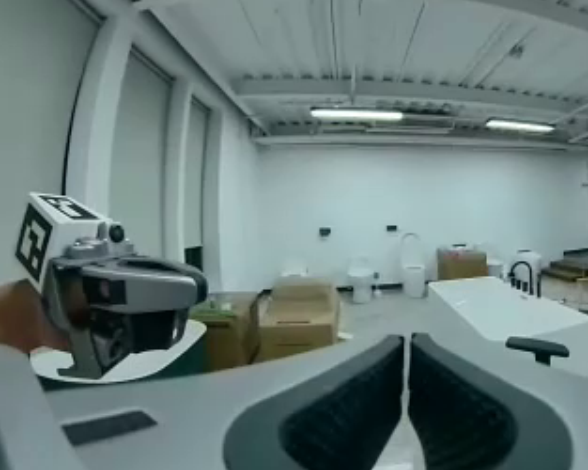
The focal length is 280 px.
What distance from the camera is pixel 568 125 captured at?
3.005m

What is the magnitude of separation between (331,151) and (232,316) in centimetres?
336.5

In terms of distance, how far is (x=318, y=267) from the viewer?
4974 millimetres

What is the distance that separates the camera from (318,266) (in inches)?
195.74

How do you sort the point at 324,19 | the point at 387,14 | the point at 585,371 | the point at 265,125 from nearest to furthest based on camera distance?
the point at 585,371 → the point at 387,14 → the point at 324,19 → the point at 265,125

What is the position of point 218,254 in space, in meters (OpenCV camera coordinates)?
(-0.910, 0.240, 3.689)

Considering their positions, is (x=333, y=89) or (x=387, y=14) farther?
(x=333, y=89)

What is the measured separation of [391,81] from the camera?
304.2cm

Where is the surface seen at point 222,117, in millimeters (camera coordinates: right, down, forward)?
(-974, -1446, 3656)

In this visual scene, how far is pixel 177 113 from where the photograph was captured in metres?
2.809

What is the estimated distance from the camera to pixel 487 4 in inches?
49.19

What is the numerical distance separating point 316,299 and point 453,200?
3217 millimetres

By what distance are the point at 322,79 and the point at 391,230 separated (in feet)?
8.799

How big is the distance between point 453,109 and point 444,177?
1247 millimetres

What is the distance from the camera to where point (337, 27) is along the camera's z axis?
2.183 m

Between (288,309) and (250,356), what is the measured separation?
20.78 inches

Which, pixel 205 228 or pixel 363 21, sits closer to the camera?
pixel 363 21

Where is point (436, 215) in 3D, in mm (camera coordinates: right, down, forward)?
(2392, -307, 4432)

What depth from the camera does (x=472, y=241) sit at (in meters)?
4.302

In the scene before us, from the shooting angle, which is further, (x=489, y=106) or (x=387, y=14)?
(x=489, y=106)

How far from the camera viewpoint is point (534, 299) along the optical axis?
1.613 metres

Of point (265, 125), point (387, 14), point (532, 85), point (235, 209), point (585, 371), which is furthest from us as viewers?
point (265, 125)

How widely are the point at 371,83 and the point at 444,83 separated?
3.115ft
